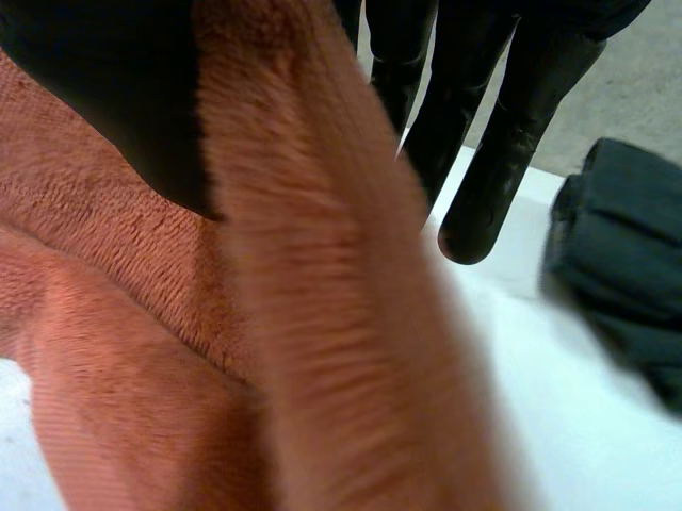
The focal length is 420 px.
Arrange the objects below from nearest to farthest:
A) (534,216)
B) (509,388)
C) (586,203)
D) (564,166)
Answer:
(509,388)
(586,203)
(534,216)
(564,166)

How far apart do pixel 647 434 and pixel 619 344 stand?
1.84 inches

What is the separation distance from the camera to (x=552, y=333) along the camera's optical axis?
22.1cm

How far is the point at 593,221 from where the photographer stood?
23.4cm

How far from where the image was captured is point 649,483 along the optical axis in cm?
15.3

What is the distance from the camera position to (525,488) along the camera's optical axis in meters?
0.14

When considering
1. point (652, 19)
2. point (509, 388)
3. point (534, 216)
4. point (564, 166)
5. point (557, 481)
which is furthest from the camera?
point (564, 166)

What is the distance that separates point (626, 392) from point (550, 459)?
0.219 feet

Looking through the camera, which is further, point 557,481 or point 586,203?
point 586,203

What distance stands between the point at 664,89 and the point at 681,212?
347 mm

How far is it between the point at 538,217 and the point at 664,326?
187 millimetres

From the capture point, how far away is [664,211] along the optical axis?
0.25 m

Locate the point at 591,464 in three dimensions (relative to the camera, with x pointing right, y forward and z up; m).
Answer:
(0.095, 0.155, -0.079)

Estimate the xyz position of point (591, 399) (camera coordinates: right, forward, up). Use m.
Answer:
(0.112, 0.184, -0.065)

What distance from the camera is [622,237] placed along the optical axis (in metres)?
0.23

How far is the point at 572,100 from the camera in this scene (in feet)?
1.73

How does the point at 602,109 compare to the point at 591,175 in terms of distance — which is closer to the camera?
the point at 591,175

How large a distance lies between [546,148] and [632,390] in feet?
1.45

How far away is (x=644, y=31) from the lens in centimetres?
47.7

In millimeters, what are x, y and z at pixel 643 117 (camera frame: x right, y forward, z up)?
(376, 511, 166)

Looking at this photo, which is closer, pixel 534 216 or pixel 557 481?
pixel 557 481

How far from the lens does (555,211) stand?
372 mm

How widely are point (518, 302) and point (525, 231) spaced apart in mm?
118
